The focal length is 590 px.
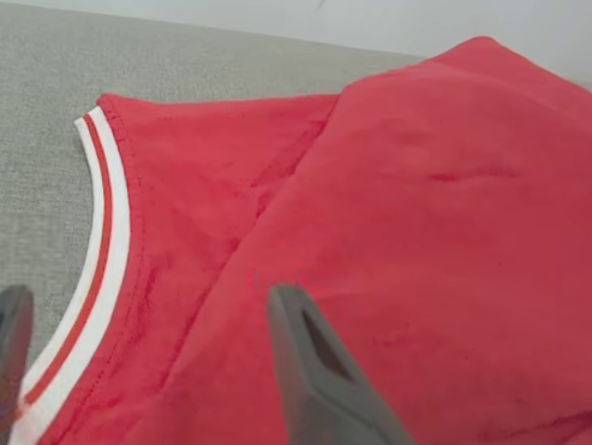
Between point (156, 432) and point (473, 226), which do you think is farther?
point (473, 226)

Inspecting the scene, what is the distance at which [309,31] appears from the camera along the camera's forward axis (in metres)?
0.665

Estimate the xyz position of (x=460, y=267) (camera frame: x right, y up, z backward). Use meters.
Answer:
(0.059, -0.017, -0.234)

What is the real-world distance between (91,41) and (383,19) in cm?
39.4

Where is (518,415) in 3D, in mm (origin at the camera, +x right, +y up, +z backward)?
(67, -60, -194)

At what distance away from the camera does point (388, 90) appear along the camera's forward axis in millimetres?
294

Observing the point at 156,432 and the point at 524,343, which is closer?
the point at 156,432

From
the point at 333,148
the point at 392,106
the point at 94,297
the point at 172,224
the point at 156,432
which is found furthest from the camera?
the point at 392,106

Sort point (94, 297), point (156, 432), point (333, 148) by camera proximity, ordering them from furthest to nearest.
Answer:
point (333, 148), point (94, 297), point (156, 432)

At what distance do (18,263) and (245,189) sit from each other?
0.321 ft

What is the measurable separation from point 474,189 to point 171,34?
0.812ft

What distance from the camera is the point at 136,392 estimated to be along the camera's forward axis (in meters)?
0.168

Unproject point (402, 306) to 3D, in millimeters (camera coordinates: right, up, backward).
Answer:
(34, -28, -202)

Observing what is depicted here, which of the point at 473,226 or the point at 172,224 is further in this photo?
the point at 473,226

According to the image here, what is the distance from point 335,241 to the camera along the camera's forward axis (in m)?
0.217

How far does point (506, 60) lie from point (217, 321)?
30.8cm

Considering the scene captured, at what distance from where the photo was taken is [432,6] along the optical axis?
688 mm

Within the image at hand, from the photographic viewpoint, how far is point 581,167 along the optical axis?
0.984ft

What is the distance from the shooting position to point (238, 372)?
171mm

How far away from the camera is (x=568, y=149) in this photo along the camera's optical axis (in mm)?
305

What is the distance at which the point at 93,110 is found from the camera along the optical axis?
0.853 ft

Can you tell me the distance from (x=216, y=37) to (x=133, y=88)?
0.132 m

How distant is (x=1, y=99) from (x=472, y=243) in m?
0.225
